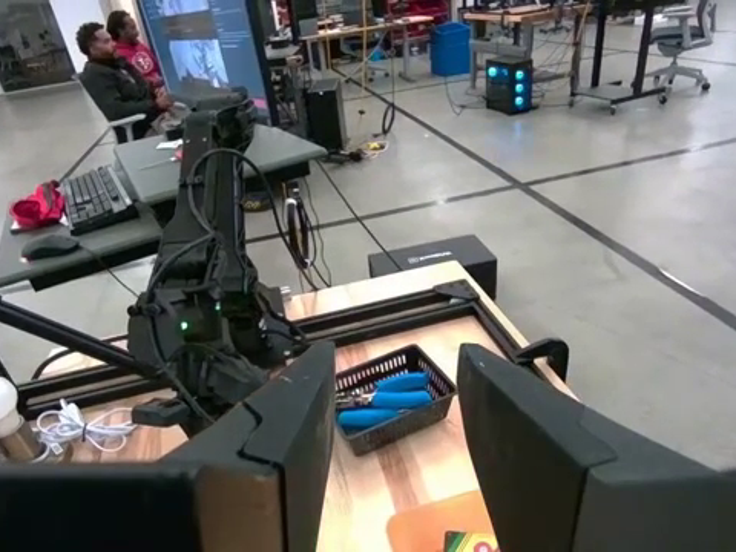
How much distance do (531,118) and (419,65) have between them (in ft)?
7.540

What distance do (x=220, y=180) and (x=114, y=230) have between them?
26.79 inches

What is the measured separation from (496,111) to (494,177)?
5.766 feet

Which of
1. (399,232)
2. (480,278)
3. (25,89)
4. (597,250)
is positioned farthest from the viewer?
(25,89)

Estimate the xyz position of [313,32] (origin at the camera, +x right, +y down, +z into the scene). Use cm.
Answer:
(-60.1, -267.4, 543.9)

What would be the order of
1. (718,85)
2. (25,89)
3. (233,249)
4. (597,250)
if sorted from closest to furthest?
(233,249), (597,250), (718,85), (25,89)

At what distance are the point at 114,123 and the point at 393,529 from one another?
3214mm

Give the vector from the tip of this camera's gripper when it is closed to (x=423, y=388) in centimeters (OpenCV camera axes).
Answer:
(6.6, 12.8, 54.0)

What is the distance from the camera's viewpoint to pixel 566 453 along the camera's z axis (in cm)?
6.3

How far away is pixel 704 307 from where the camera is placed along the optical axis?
2213mm

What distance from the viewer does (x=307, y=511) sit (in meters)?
0.077

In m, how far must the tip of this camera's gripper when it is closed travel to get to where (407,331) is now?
0.718

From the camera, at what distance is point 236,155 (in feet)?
2.052

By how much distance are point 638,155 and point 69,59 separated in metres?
5.770

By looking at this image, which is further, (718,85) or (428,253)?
(718,85)

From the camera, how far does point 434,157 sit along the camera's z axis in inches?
164.91

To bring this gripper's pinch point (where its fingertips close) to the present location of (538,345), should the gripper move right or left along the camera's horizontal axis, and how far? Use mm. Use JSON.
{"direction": "right", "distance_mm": 231}

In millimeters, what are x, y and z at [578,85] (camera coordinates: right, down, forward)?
(2216, -2009, 5296)

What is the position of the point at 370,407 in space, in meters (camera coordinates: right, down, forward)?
(0.003, 0.166, 0.632)

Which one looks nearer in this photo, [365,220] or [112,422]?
[112,422]

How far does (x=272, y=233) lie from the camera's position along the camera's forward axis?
127.43 inches

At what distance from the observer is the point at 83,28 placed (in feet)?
9.756

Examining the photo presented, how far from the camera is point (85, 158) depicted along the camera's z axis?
175.72 inches

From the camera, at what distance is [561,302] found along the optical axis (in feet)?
7.703

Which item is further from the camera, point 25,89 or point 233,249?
point 25,89

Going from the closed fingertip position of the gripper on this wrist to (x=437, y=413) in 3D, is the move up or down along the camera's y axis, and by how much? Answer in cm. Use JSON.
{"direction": "down", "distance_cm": 15.4}

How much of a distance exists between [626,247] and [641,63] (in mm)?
2939
